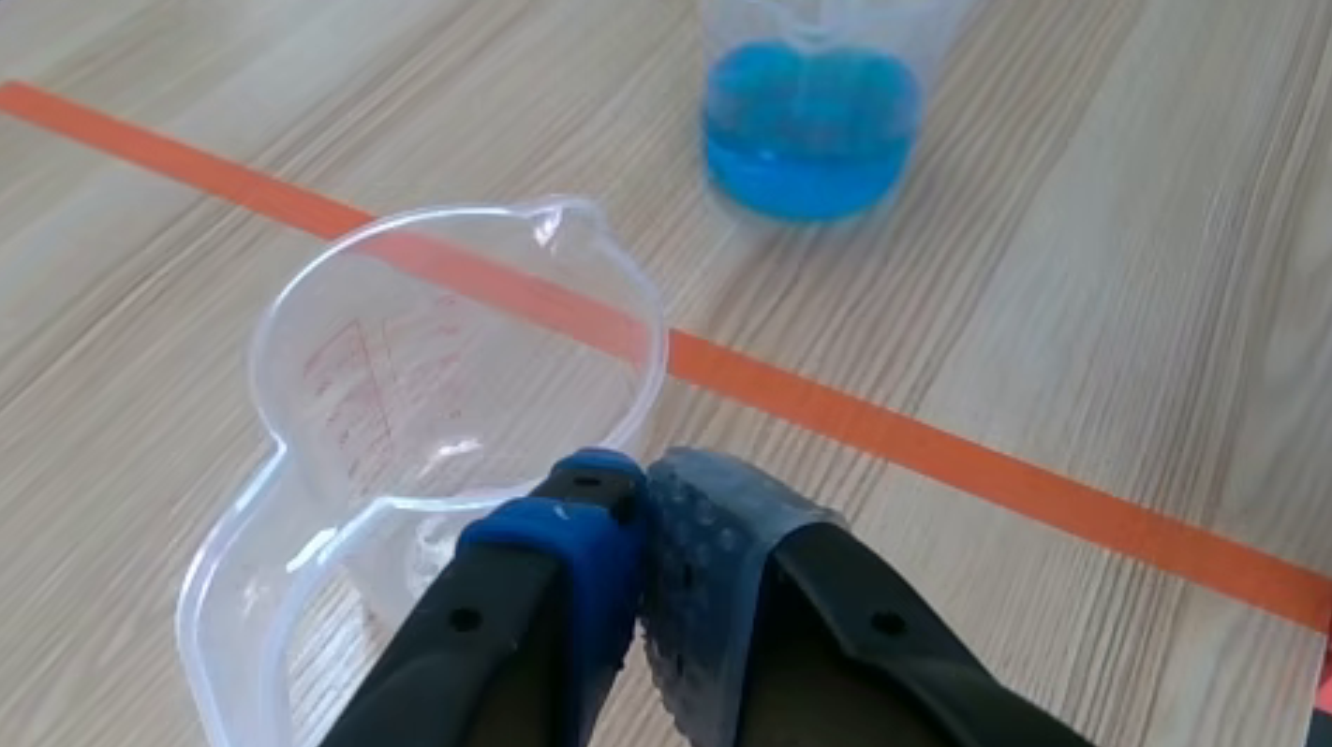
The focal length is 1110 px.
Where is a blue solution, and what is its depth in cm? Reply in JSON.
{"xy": [805, 130], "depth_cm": 36.9}
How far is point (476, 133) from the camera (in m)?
0.447
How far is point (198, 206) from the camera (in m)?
0.423
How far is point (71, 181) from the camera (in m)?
0.436
